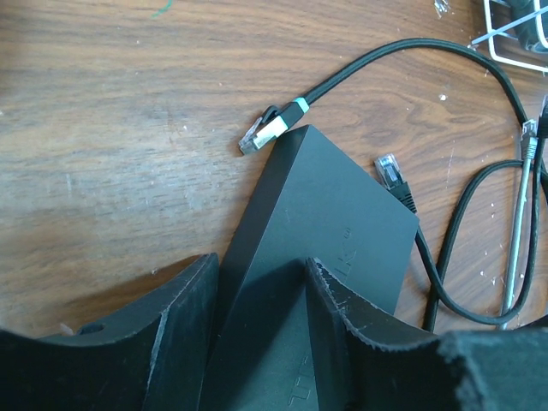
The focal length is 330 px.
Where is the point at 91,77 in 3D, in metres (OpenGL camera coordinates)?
(-0.073, 0.051, -0.128)

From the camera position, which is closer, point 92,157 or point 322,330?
point 322,330

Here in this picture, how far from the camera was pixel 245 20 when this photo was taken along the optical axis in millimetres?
168

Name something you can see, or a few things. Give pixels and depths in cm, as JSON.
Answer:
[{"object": "white boot", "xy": [261, 130], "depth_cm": 15.8}, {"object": "switch", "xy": [330, 210], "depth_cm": 16.0}]

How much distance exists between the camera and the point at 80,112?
12.5 centimetres

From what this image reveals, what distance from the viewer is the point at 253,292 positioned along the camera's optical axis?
0.136 metres

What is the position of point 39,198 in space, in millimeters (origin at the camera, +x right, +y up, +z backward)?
(-85, 4, -117)

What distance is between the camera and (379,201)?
18.0 cm

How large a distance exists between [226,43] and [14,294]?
5.37 inches

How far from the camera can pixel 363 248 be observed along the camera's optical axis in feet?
0.565

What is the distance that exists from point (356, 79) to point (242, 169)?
0.347 ft

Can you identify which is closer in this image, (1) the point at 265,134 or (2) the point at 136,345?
(2) the point at 136,345

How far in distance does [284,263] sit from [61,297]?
3.36 inches

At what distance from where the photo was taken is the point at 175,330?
0.081 m

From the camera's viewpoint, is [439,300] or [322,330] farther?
[439,300]

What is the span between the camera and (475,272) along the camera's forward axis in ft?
0.964

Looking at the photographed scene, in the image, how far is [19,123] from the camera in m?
0.114

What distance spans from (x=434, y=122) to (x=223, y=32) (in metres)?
0.183
